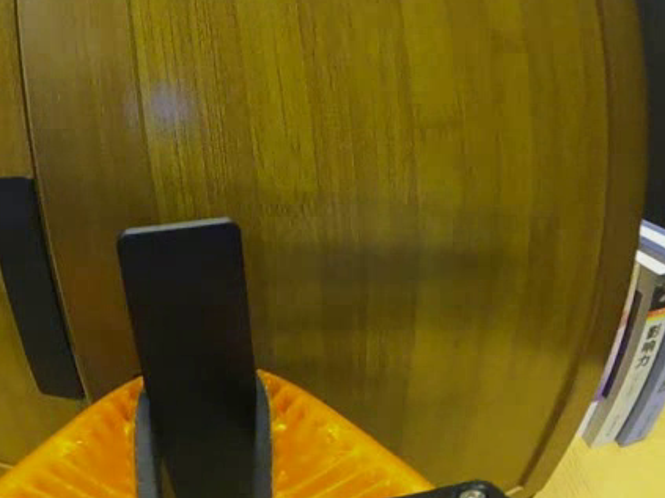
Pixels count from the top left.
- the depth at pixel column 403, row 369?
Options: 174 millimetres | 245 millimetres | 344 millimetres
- 245 millimetres
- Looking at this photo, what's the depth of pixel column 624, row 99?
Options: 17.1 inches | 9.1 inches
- 9.1 inches
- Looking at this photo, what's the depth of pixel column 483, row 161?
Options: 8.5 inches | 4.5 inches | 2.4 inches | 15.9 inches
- 8.5 inches
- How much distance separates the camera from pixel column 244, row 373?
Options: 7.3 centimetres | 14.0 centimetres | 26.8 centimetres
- 14.0 centimetres
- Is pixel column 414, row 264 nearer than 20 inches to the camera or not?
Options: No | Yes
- Yes
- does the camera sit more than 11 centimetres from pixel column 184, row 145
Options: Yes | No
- Yes
